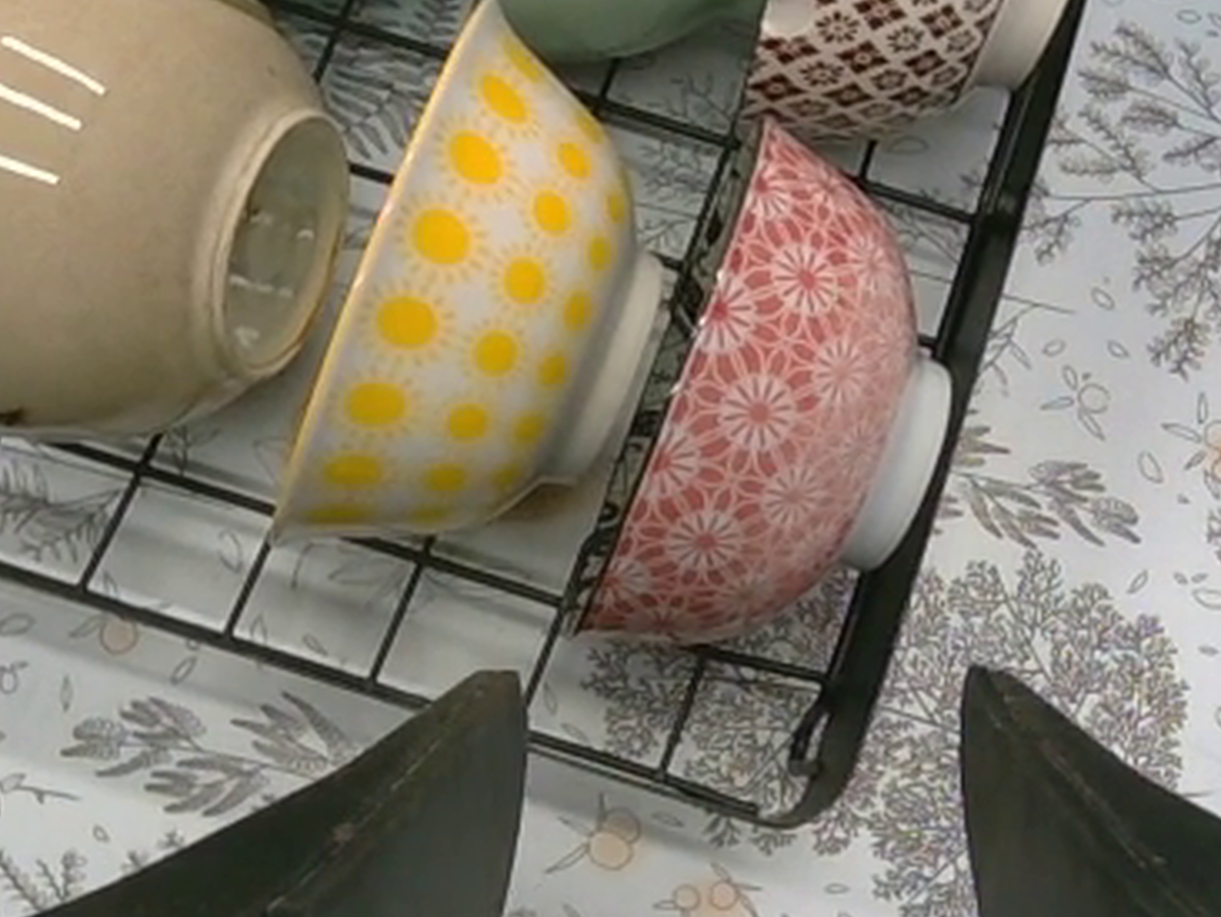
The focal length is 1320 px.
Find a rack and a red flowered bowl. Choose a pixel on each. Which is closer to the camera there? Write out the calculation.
Rack: at (145, 531), depth: about 33.1 cm
Red flowered bowl: at (785, 451), depth: about 23.3 cm
Comparison: 23.3 < 33.1
Answer: red flowered bowl
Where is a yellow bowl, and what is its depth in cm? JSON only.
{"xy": [478, 375], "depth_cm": 23.7}
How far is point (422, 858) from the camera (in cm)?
10.3
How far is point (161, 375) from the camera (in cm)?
25.9
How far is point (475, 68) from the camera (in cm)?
23.6
